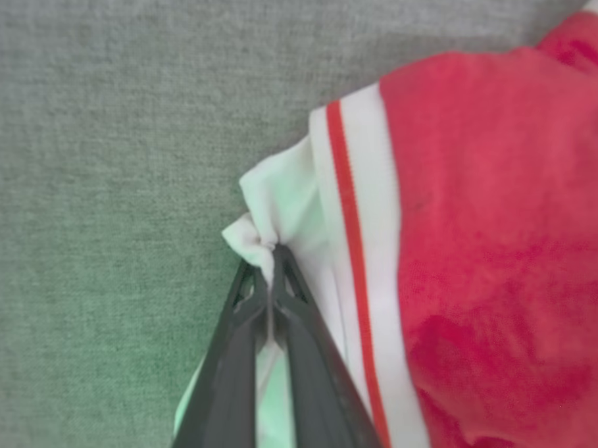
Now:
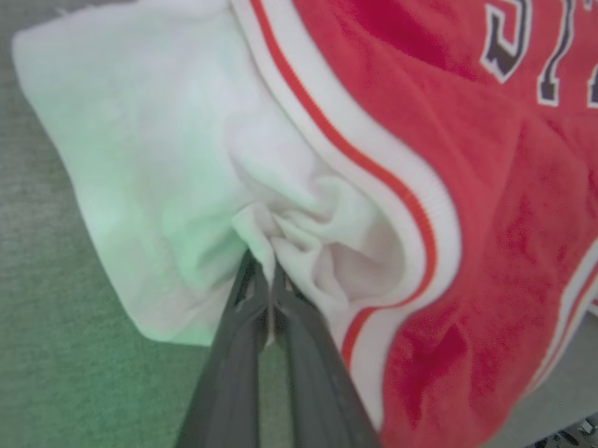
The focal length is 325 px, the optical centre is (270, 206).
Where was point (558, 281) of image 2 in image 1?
out of view
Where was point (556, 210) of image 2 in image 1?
out of view
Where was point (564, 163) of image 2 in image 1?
out of view
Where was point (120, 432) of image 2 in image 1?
out of view
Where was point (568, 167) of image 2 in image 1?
out of view
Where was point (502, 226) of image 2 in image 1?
out of view
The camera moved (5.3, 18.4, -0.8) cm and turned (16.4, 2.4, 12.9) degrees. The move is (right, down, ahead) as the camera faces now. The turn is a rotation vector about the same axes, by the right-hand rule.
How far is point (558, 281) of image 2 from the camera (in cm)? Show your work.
Match in image 1: out of view, so can't triangulate
Estimated depth: about 13.2 cm
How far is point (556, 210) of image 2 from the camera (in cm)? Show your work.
Match in image 1: out of view, so can't triangulate
Estimated depth: about 13.7 cm
